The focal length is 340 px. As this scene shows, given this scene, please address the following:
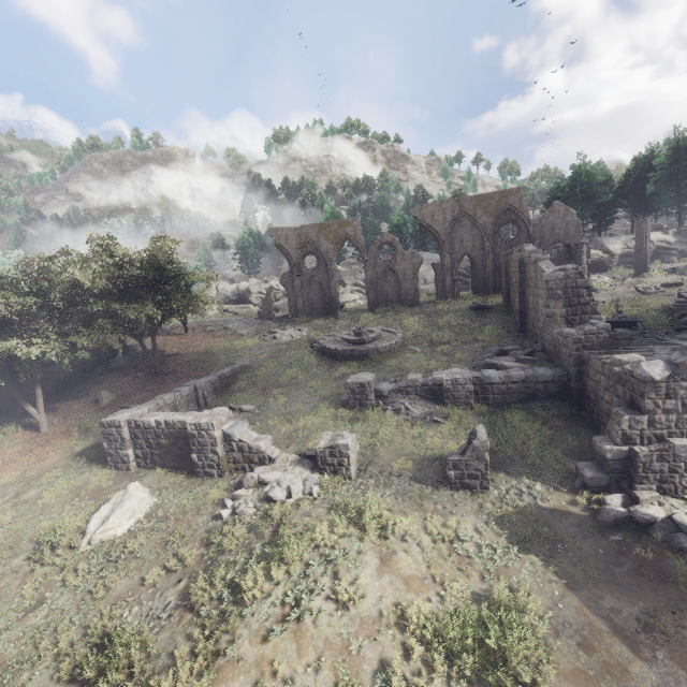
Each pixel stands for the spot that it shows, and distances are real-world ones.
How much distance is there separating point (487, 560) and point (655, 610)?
3449mm

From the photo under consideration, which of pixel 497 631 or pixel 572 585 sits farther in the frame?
pixel 572 585

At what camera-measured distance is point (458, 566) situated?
30.1 ft

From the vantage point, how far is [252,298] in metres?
53.8

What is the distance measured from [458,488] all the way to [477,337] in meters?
14.2

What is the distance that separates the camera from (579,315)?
18156 mm

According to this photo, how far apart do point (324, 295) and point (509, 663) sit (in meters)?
33.0

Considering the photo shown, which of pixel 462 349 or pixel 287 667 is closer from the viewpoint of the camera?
pixel 287 667

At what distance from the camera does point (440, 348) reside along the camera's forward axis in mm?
22859

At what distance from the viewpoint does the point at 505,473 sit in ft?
39.4

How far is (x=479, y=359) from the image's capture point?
20.7 m

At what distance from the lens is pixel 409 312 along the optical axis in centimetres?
3209

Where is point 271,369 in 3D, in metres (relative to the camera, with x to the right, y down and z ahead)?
(-5.08, 1.84, 24.08)

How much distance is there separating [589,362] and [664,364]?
3.68 metres

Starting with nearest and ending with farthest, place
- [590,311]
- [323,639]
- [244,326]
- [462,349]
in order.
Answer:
1. [323,639]
2. [590,311]
3. [462,349]
4. [244,326]

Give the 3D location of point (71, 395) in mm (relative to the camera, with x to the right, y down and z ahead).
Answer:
(-18753, 3588, 23672)

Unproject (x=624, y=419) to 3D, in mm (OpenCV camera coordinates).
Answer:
(8338, 2248, 10203)

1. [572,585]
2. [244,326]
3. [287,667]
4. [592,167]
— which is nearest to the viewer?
[287,667]

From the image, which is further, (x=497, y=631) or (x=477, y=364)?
(x=477, y=364)

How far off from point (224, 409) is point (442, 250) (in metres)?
27.9

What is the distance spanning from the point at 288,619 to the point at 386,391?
423 inches

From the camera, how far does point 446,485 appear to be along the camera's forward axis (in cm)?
1179

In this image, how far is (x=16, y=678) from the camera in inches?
313
